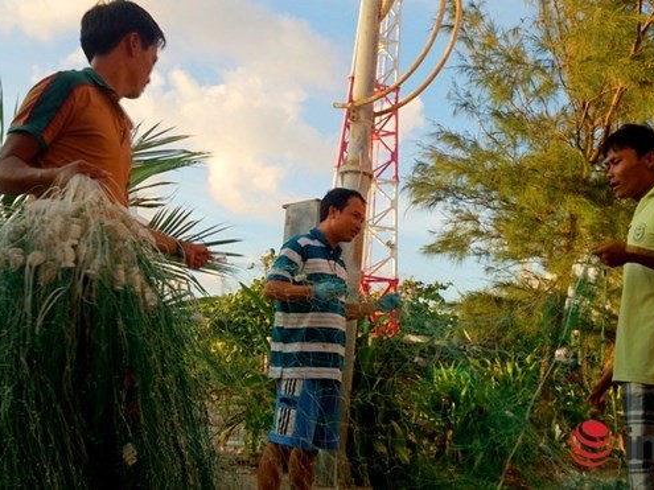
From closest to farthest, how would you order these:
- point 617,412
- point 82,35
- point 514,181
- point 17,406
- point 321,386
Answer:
point 17,406, point 82,35, point 321,386, point 617,412, point 514,181

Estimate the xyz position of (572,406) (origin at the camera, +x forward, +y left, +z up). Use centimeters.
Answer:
(506, -148, -97)

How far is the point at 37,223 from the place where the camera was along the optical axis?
1.55 m

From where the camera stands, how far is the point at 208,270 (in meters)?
2.77

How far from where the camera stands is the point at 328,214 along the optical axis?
3.15 m

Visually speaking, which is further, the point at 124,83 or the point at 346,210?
the point at 346,210

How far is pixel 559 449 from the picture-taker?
14.0ft

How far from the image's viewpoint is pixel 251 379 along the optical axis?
4.13m

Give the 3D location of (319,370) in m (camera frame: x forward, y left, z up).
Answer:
(2.86, 0.03, -0.43)

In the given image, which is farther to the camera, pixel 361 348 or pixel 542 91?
pixel 542 91

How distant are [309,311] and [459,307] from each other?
4.50 metres

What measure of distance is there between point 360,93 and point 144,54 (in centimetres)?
264

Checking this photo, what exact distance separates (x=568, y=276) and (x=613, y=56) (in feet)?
6.07

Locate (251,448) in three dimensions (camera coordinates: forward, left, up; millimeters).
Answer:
(4002, 357, -965)

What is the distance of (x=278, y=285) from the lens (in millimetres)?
2869

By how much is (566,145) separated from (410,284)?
9.99ft

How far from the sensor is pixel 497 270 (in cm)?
777

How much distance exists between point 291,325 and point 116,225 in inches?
54.2

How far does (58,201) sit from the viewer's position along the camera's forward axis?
62.1 inches

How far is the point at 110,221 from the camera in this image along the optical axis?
5.28 feet

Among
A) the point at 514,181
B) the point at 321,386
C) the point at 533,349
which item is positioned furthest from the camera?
the point at 514,181

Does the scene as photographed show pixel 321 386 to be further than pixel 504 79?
No

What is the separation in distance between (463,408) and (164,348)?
3144 mm
